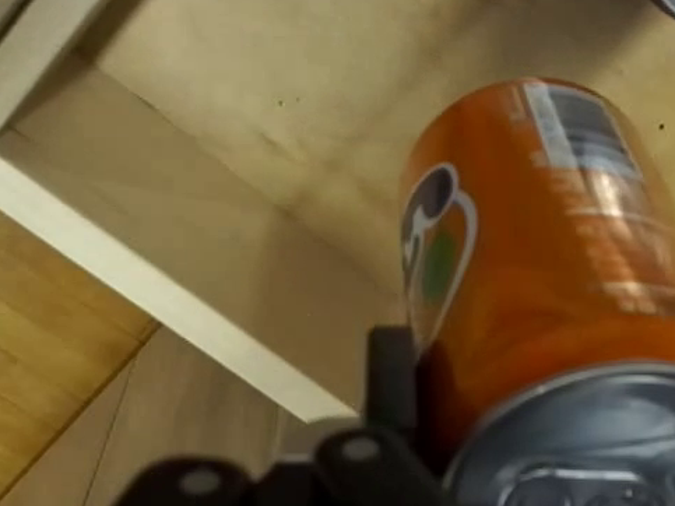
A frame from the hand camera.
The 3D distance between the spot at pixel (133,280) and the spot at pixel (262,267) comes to 54 mm.
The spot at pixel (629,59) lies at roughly 338 mm from the camera.
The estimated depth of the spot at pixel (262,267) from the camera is 324 mm.
